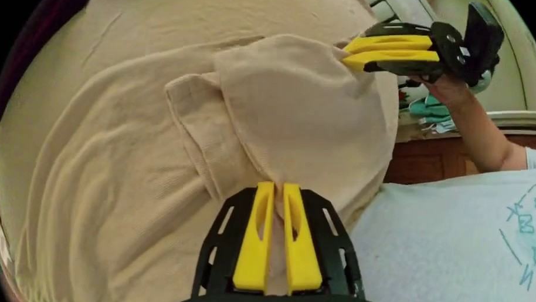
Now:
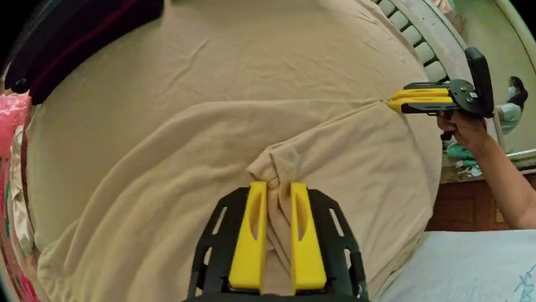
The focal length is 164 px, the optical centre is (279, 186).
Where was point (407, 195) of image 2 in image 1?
[351, 141]
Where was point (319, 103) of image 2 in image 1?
[227, 45]
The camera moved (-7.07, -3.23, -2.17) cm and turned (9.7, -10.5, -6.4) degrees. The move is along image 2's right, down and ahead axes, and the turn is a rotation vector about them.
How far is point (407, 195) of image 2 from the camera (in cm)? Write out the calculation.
In image 1: (351, 141)
Lens distortion: too large to triangulate
Depth ≈ 25.0 cm
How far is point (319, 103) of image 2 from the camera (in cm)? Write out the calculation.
In image 1: (227, 45)
Lens distortion: too large to triangulate
Depth ≈ 21.0 cm
